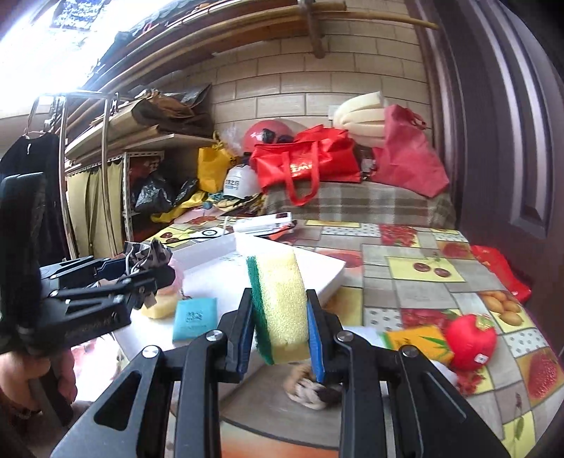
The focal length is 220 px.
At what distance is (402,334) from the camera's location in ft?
0.593

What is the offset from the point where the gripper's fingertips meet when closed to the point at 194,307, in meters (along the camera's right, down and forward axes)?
(-0.098, 0.041, 0.095)

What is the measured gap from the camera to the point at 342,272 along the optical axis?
0.311 meters

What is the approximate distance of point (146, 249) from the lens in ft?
0.548

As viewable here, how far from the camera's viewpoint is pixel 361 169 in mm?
849

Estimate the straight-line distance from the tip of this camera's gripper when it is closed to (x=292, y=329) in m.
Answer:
0.035

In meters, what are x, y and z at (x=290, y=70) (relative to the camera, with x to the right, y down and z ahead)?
(0.058, -0.917, 0.922)

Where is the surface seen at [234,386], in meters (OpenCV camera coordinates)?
(-0.040, 0.131, 0.158)

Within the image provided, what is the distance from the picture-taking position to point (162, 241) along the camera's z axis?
0.519 meters

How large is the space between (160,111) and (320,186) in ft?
2.498

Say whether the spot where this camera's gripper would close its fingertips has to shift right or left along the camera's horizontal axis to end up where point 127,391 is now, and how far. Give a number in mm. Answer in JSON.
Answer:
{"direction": "left", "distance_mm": 51}

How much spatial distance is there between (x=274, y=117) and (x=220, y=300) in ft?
3.436

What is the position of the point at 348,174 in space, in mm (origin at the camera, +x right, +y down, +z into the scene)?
(251, -234, 743)

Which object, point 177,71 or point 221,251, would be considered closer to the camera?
point 221,251

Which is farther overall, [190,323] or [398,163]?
[398,163]

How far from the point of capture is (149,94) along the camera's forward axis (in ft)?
2.218

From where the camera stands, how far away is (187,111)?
3.039 ft

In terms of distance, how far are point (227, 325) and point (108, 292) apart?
3.56 inches

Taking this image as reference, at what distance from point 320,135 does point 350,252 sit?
513 millimetres

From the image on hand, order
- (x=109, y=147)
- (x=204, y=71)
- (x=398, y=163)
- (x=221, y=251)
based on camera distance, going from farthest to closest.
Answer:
1. (x=204, y=71)
2. (x=109, y=147)
3. (x=398, y=163)
4. (x=221, y=251)

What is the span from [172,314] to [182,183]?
3.095 ft

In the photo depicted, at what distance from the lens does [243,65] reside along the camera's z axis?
96.9 centimetres

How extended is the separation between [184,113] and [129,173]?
0.427m

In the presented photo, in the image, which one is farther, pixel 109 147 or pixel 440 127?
pixel 109 147

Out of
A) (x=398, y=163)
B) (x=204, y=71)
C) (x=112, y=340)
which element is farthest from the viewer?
(x=204, y=71)

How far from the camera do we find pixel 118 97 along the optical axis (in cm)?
62.0

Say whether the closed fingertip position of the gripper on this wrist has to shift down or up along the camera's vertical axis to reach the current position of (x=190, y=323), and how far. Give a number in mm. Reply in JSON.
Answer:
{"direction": "down", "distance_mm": 50}
